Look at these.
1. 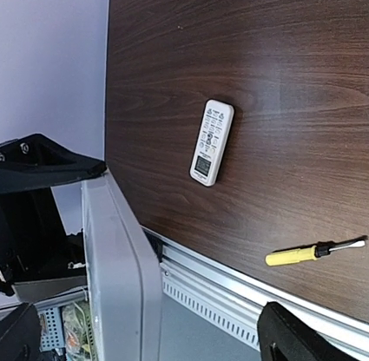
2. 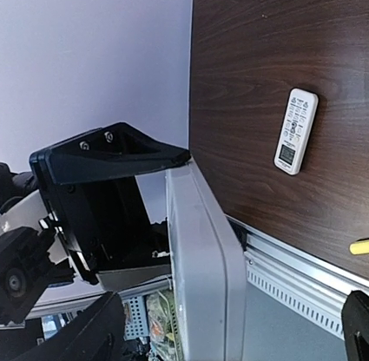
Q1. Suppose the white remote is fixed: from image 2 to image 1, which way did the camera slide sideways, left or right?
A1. right

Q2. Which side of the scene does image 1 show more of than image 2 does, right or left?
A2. right

